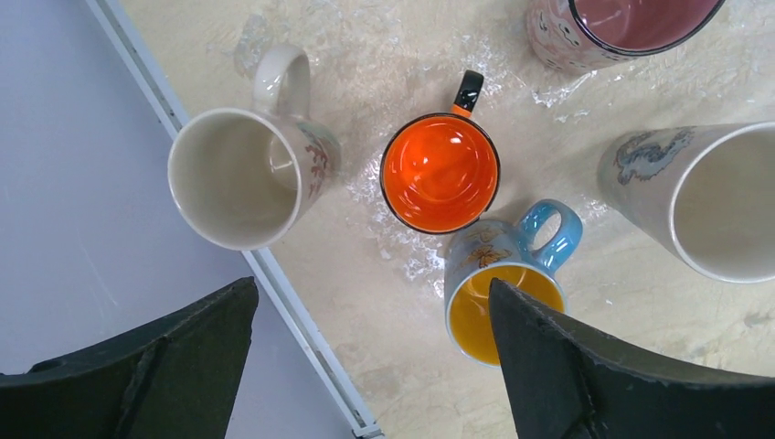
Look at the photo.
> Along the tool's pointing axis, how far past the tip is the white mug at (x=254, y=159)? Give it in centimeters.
20.2
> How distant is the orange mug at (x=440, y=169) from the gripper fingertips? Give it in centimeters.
23.2
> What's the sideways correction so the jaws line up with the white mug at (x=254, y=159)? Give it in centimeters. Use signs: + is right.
-11.9
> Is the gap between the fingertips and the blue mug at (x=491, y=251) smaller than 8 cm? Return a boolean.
False
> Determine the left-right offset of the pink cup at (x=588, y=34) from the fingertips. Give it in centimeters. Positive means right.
11.9
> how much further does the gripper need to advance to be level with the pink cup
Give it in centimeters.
14.6
